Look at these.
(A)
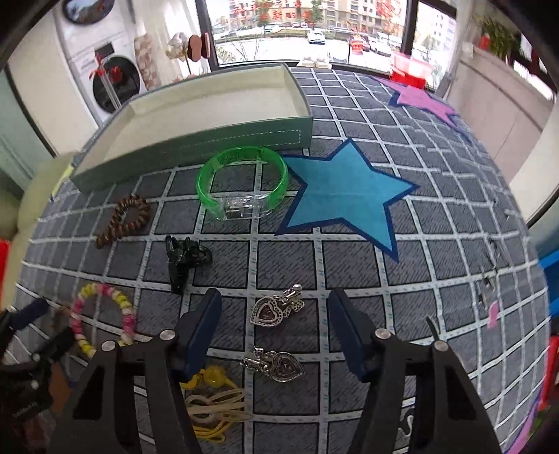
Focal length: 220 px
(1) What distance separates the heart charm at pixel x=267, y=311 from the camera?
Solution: approximately 122mm
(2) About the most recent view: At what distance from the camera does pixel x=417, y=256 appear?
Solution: approximately 133mm
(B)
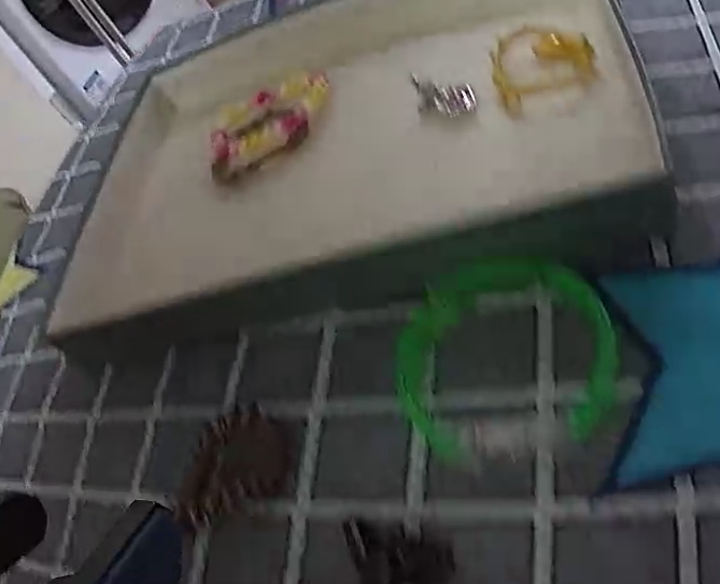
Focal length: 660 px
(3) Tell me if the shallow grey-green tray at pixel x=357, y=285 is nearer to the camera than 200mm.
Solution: no
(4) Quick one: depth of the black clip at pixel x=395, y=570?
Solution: approximately 190mm
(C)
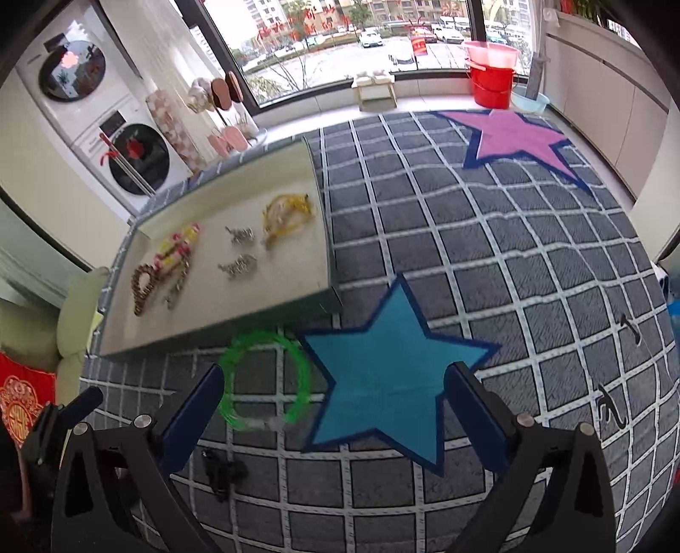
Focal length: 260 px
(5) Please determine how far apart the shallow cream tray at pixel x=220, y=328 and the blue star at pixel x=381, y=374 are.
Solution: approximately 116mm
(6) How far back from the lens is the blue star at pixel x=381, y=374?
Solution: approximately 158mm
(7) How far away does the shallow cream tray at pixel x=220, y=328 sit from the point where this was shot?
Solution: approximately 175mm
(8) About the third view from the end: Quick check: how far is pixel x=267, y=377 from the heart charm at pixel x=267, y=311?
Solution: approximately 41mm
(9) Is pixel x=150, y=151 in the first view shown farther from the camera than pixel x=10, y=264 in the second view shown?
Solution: no
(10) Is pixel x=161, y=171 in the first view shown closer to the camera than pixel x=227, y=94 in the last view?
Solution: yes
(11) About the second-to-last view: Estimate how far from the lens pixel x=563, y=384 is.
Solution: approximately 210mm
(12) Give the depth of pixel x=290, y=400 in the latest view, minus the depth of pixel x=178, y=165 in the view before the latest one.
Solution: -230mm
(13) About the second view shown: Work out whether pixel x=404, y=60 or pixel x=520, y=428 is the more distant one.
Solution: pixel x=404, y=60
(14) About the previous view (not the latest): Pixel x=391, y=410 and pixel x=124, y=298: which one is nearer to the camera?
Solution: pixel x=391, y=410
